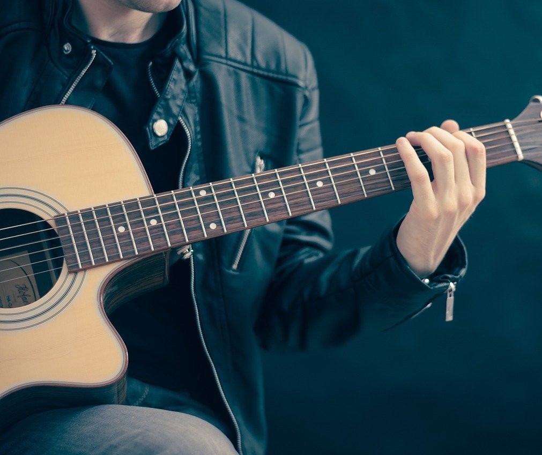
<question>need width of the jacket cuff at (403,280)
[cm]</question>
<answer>11.3 cm</answer>
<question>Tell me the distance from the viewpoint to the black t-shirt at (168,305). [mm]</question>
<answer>1098 mm</answer>
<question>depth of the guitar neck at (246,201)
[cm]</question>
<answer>97.9 cm</answer>
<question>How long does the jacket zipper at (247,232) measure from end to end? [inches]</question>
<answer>5.0 in</answer>
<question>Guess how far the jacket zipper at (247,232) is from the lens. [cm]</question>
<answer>108.7 cm</answer>
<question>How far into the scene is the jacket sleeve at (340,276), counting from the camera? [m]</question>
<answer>1.084 m</answer>
